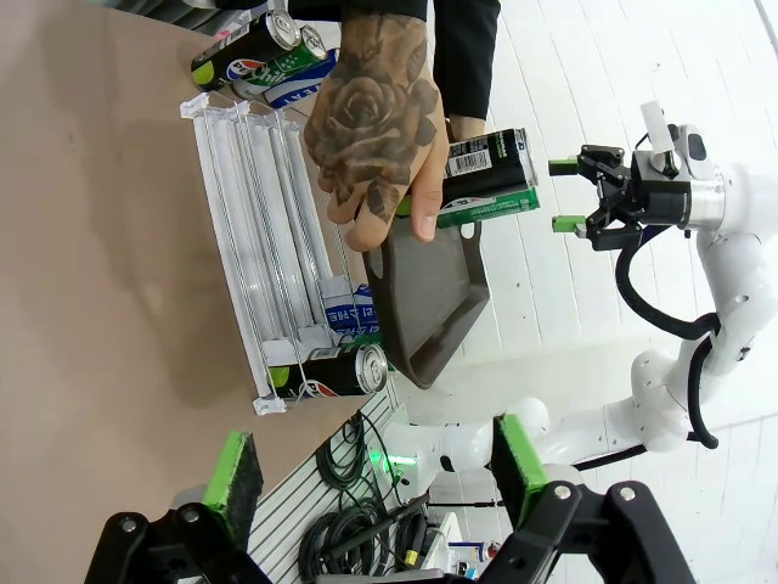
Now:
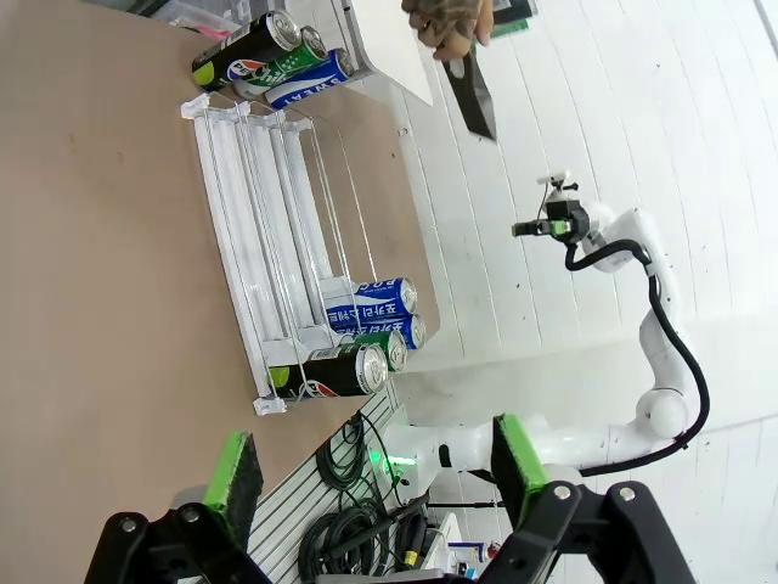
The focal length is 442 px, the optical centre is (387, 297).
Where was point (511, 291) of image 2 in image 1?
[511, 290]
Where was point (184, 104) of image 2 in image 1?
[183, 103]
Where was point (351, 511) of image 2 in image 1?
[351, 511]
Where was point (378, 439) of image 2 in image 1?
[378, 439]
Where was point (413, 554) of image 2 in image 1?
[414, 553]
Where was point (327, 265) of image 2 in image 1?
[327, 266]
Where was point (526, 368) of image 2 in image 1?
[527, 367]
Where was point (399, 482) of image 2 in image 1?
[399, 481]
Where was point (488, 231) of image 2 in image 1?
[488, 230]
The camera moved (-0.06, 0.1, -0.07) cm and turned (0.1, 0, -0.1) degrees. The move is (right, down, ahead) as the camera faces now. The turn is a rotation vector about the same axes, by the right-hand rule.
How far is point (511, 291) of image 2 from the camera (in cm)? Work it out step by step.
Same point in image 1: (511, 290)
Lens distortion: small
Corrected for the turn = (511, 290) rotated by (-0.1, 0, 0.1) degrees = (511, 291)
Disparity in x = 511 − 511 = 0 px, too small to triangulate
Depth ≈ 199.9 cm
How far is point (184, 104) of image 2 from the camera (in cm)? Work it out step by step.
Same point in image 1: (183, 103)
Lens distortion: too large to triangulate
Depth ≈ 44.8 cm
